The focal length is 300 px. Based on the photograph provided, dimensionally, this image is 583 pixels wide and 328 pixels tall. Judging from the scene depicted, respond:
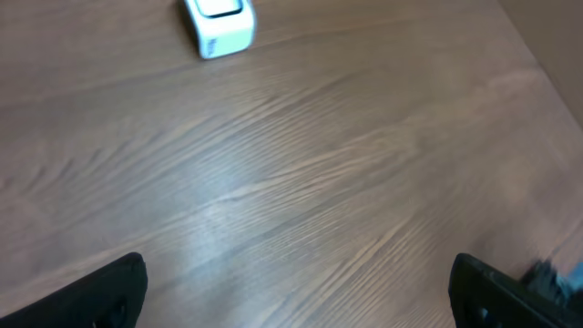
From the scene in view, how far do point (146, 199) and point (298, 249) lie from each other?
218mm

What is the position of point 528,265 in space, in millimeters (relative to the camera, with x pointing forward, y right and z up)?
(569, 459, -195)

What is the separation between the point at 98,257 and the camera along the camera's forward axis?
1.143 ft

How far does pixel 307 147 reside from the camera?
0.484 metres

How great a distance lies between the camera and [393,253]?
0.480 metres

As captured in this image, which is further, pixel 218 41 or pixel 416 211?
pixel 416 211

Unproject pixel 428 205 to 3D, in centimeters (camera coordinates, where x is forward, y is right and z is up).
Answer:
(53.2, 24.5, -7.3)

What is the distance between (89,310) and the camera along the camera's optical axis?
69 mm

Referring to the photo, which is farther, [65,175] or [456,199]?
[456,199]

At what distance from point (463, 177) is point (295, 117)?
35.8 centimetres

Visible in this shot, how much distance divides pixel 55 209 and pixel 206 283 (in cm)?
20.1

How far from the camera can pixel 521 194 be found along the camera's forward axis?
2.037 feet

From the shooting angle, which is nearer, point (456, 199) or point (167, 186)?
point (167, 186)

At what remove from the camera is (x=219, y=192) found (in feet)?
1.369

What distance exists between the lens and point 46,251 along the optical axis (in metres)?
0.334

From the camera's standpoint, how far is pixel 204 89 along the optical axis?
455mm

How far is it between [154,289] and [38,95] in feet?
0.951

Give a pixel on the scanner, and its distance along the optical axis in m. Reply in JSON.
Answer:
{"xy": [219, 25], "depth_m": 0.426}
